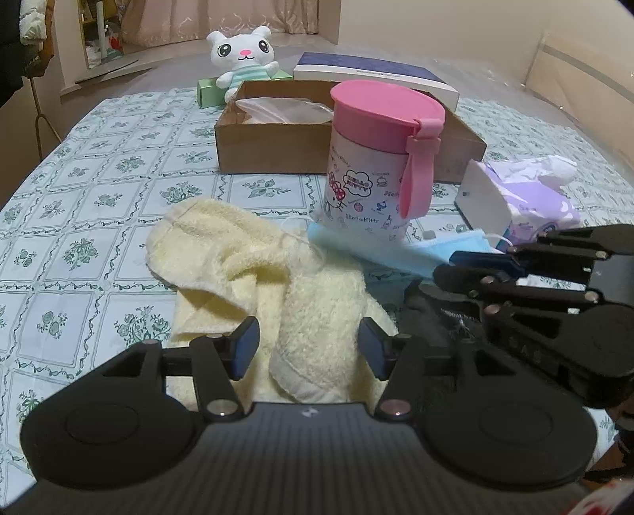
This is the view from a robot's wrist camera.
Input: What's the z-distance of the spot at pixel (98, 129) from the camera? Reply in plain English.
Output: As far as I can tell, the spot at pixel (98, 129) is 44.3 cm from the camera.
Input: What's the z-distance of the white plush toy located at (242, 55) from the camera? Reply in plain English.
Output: As far as I can tell, the white plush toy located at (242, 55) is 44.3 cm from the camera.
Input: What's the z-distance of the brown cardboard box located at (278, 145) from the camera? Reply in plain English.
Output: As far as I can tell, the brown cardboard box located at (278, 145) is 31.7 cm from the camera.
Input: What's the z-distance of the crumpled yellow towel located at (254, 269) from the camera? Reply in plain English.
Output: As far as I can tell, the crumpled yellow towel located at (254, 269) is 21.7 cm from the camera.
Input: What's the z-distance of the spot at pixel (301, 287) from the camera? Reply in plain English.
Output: As far as I can tell, the spot at pixel (301, 287) is 16.9 cm from the camera.
